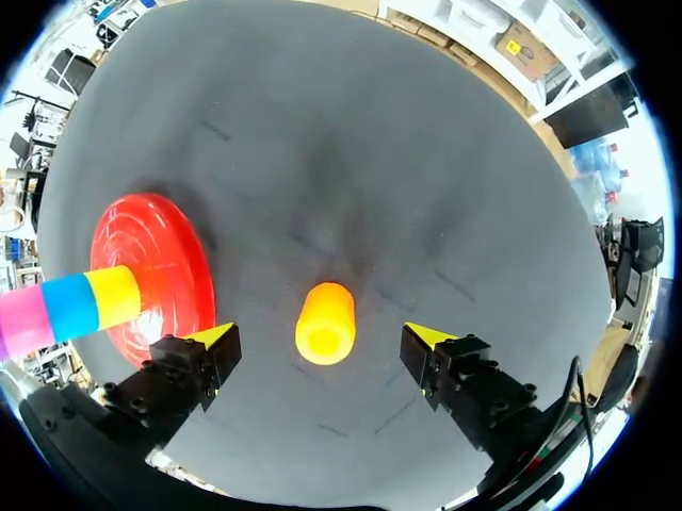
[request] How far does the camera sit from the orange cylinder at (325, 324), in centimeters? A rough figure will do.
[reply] about 10 centimeters
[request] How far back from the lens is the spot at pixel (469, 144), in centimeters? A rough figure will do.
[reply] about 14 centimeters
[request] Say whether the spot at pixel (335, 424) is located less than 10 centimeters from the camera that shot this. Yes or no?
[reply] no
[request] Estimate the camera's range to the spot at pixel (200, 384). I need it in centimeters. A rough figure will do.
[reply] about 6 centimeters
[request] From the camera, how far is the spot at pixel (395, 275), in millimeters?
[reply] about 146 millimeters
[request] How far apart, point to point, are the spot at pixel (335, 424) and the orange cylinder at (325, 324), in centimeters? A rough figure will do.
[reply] about 13 centimeters
